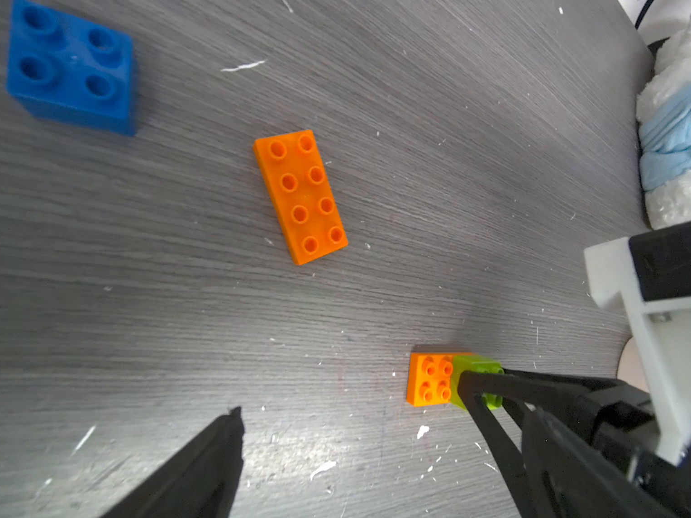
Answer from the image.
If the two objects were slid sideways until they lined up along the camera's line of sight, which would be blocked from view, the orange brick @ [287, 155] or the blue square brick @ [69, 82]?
the orange brick
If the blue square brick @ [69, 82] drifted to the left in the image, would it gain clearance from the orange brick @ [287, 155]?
yes
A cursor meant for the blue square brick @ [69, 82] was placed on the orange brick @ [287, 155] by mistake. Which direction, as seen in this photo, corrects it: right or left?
left
